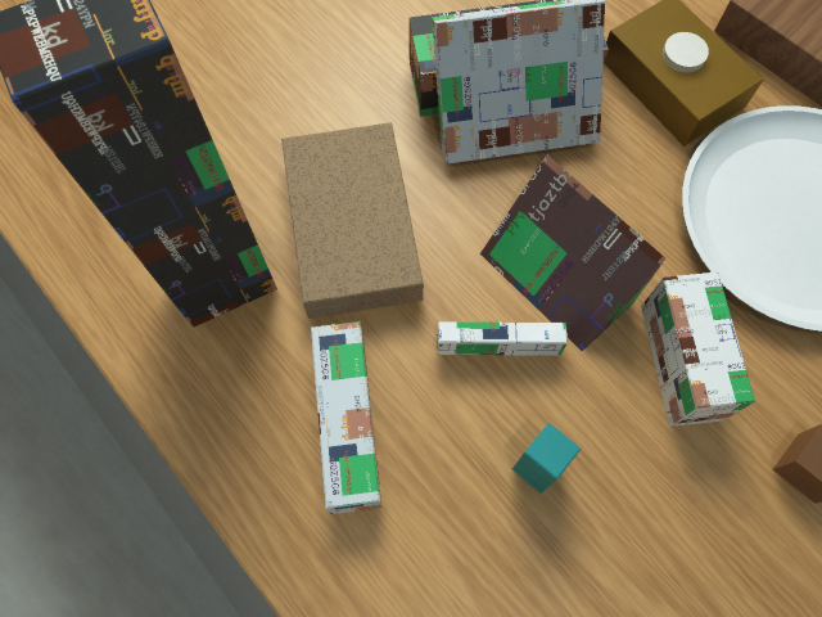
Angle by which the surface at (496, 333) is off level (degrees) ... 0
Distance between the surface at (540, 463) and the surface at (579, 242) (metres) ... 0.14
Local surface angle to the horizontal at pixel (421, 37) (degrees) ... 1
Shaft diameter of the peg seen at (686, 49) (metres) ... 0.03
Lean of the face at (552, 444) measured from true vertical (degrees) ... 90
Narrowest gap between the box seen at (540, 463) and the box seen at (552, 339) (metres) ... 0.05
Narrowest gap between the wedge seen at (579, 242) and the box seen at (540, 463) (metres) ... 0.07
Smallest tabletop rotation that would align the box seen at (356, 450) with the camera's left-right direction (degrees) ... 83
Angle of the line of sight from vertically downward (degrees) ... 21
